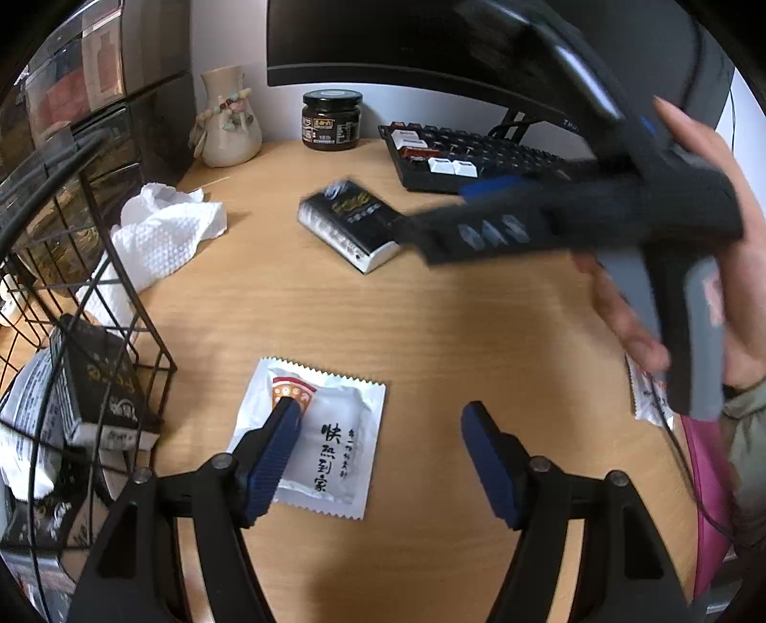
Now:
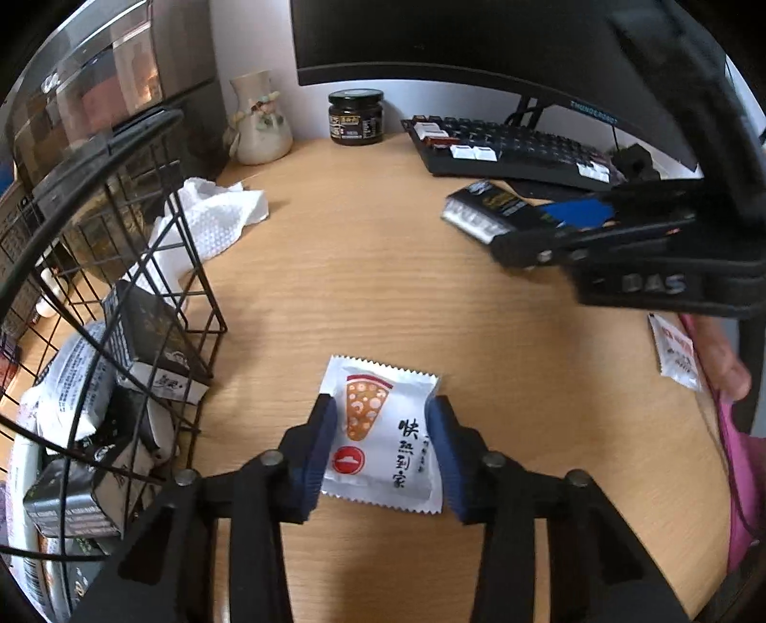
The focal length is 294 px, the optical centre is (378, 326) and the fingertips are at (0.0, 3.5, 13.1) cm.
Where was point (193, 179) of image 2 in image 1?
[151, 185]
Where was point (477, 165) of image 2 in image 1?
[455, 180]
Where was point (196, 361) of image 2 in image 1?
[144, 408]
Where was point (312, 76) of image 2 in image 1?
[284, 76]
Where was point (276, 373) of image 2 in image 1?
[229, 419]
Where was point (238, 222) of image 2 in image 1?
[193, 237]
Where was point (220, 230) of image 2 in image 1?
[174, 247]
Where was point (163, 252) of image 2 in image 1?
[105, 285]
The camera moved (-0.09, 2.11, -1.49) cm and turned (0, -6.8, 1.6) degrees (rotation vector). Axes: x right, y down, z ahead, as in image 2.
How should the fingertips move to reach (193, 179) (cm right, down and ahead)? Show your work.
Match in image 1: (151, 185)
Lens distortion: noticeable, but triangulation still works here
With the camera's turn undone = (151, 185) rotated by (0, 6.8, -1.6) degrees = (199, 201)
Disparity in y = 201 - 179 = 22 px
Pixels from centre = 201 - 326 = -125 px
Depth = (focal length · move down - pixels from centre · move ahead) / disparity = (294 · 2.11 - (-125) · (-1.49)) / 22 = (620.34 - 186.25) / 22 = 434.09 / 22 = 19.7 cm
Right of the camera ≈ -16.3 cm
Down from the camera ≈ -12.9 cm
From the fingertips = (right, down, depth) - fingertips = (-16.3, -12.9, 19.7) - (0.0, 3.5, 13.1) = (-16.3, -16.4, 6.6) cm
If I closed now, would that point be between the fingertips? no
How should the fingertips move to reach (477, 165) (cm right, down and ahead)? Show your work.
Match in image 1: (455, 180)
Lens distortion: too large to triangulate
Depth by eye ≈ 23.7 cm
Right of the camera ≈ 9.3 cm
Down from the camera ≈ -15.2 cm
From the fingertips = (right, down, depth) - fingertips = (9.3, -15.2, 23.7) - (0.0, 3.5, 13.1) = (9.3, -18.7, 10.6) cm
If I closed now, would that point be between the fingertips? no
